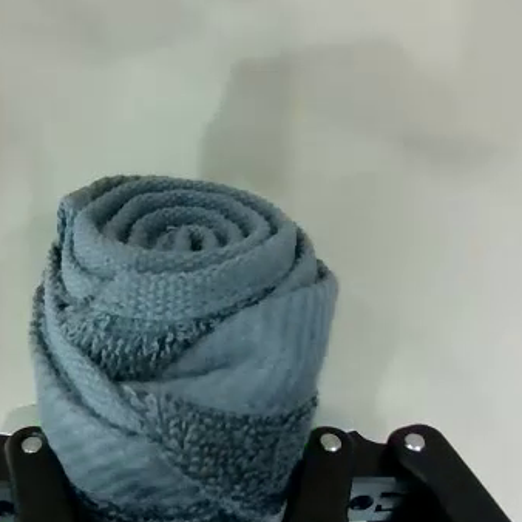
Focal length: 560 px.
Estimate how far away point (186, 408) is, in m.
0.090
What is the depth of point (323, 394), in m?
0.219
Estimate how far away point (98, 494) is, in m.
0.093
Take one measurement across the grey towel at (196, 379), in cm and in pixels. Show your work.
Physical size ≈ 5.4 cm
Opposite edges: (33, 348), (315, 402)
Size in pixels = sqrt((315 - 33)^2 + (402 - 348)^2) = 287 px
